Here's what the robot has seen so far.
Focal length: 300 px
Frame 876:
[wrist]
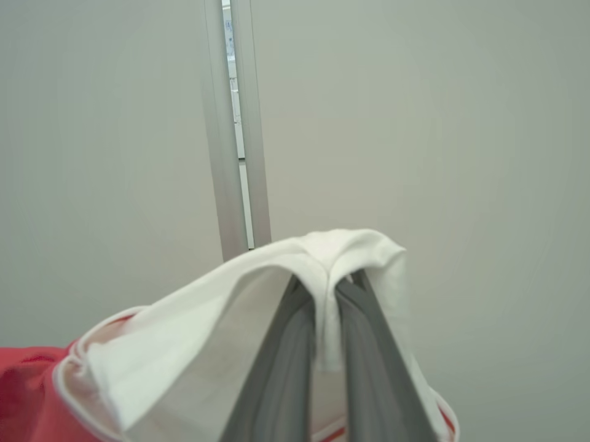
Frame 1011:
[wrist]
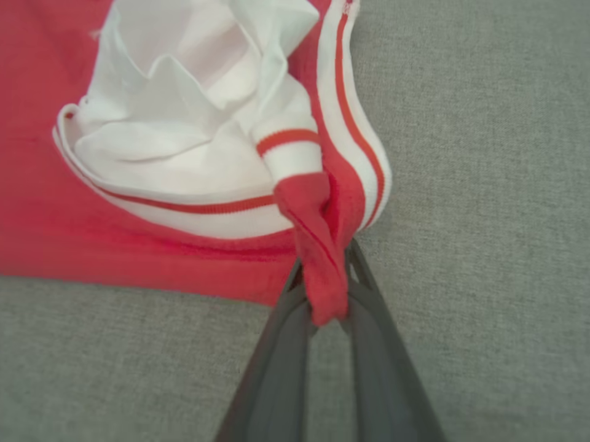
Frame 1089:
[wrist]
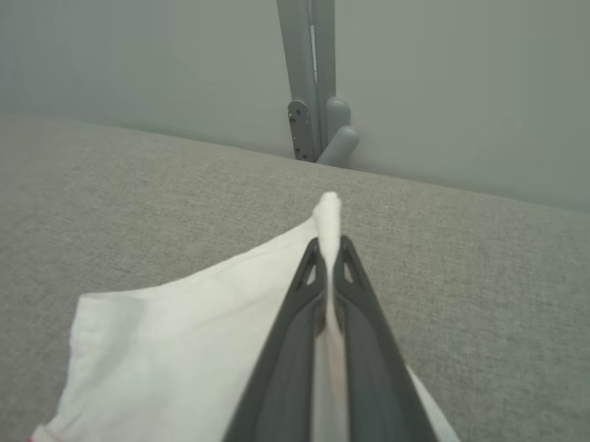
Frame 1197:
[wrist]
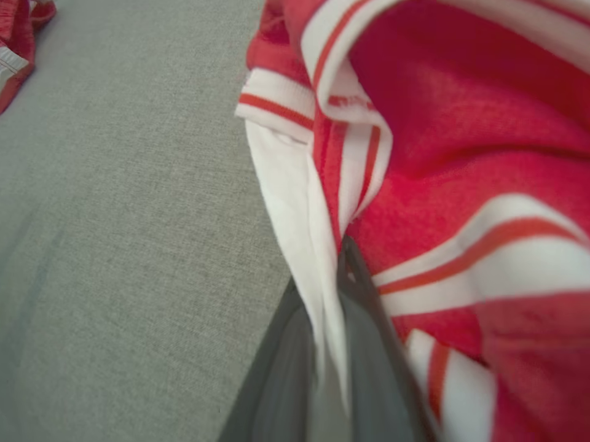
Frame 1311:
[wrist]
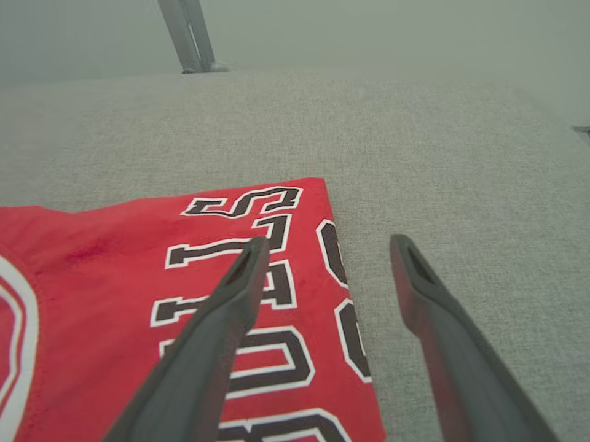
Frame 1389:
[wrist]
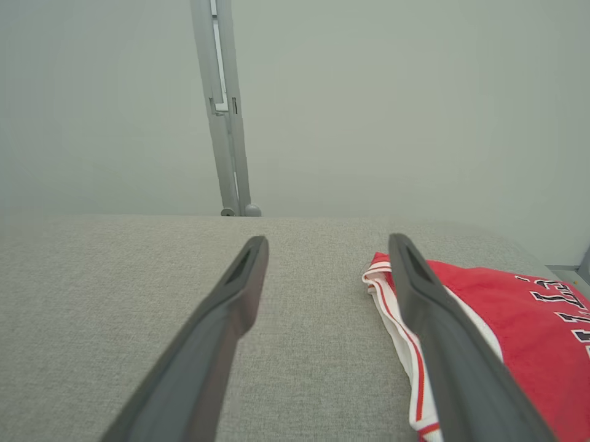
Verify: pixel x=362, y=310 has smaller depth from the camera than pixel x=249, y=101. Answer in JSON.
{"value": true}

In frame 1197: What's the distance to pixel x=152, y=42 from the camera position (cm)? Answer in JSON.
{"value_cm": 23.6}

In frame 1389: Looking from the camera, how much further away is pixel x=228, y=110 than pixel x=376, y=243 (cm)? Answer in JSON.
{"value_cm": 25.2}

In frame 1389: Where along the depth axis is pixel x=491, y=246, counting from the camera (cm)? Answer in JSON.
{"value_cm": 37.9}

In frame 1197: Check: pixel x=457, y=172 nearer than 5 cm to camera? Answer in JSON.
{"value": false}

